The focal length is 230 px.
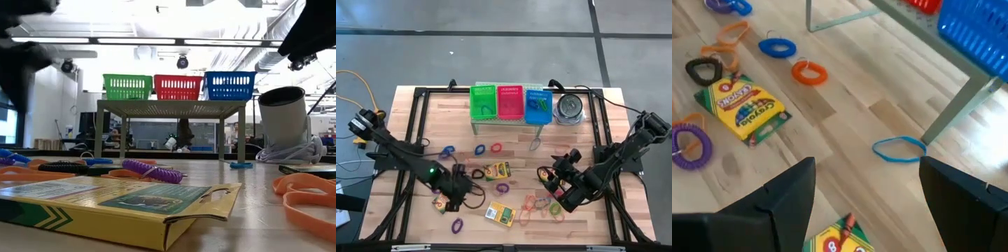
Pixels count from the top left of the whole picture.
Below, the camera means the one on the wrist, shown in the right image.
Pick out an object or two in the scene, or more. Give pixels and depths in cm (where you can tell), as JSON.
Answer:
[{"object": "blue band", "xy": [898, 148]}, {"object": "crayon box", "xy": [840, 237], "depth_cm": 23.1}]

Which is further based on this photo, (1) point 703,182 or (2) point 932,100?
(2) point 932,100

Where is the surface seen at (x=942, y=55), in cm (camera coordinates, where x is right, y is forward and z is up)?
(11.0, 23.5, 7.5)

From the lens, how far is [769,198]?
0.065 metres

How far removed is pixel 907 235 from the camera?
0.829ft

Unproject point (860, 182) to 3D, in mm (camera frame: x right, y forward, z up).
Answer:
(26, 281, -71)

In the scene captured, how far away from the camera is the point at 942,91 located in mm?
392

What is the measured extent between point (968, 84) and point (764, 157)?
0.249 m

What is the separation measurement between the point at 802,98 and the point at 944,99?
0.241 metres

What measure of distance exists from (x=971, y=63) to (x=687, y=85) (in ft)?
1.215

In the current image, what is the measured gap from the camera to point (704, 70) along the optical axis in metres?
0.353

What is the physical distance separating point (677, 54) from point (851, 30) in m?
0.309

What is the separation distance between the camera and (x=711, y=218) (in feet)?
0.122

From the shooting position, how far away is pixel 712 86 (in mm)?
324

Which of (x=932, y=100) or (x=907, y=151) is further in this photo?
(x=932, y=100)

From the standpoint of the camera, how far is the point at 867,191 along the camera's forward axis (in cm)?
27.5

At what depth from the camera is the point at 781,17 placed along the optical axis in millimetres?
456

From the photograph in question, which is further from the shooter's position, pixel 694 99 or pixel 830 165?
pixel 694 99
